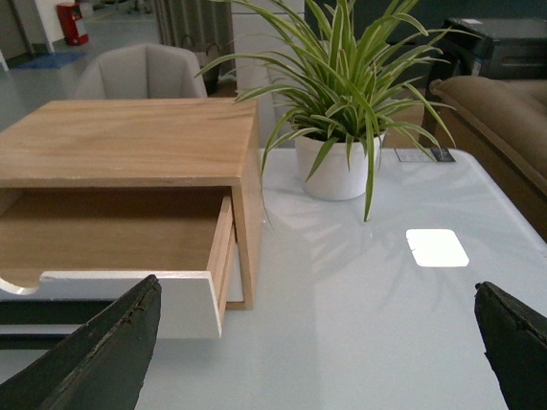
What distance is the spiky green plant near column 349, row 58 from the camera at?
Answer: 63.6 cm.
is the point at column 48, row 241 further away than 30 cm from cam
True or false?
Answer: True.
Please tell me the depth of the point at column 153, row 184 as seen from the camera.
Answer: 42.0 cm.
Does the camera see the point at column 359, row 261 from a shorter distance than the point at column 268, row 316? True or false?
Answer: False.
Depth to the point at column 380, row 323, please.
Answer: 51.2 cm.
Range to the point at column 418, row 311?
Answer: 52.5 cm.
